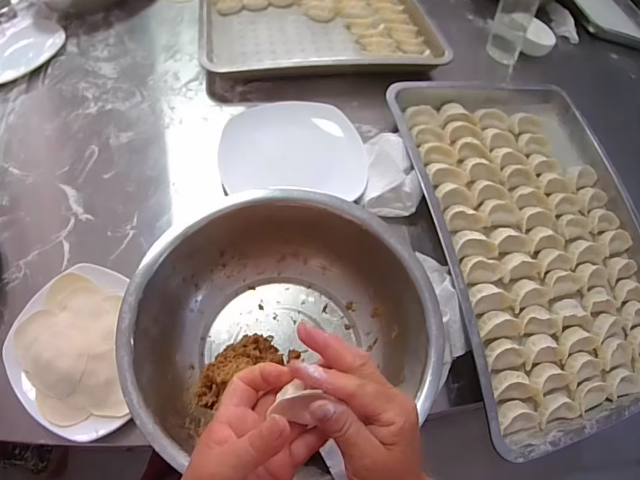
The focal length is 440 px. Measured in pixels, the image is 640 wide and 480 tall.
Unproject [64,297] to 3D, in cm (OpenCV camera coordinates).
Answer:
(-27.8, 6.3, 42.5)

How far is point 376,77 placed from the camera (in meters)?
0.66

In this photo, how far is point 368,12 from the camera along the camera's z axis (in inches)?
27.92

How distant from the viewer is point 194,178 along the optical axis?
1.735ft

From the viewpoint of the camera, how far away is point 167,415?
345 millimetres

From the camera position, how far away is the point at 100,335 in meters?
0.40

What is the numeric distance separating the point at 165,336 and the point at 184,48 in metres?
0.50

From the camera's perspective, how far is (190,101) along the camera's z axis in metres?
0.61

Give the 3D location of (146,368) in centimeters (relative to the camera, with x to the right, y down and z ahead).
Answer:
(-15.0, 11.4, 35.7)

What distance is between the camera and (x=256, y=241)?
0.47 m

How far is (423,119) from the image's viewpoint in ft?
1.91

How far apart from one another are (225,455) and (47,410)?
25.8 centimetres

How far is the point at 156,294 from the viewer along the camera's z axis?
38.8 cm

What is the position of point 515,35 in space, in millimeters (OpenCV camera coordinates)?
(363, -354, 675)

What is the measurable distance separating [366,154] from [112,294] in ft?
1.13
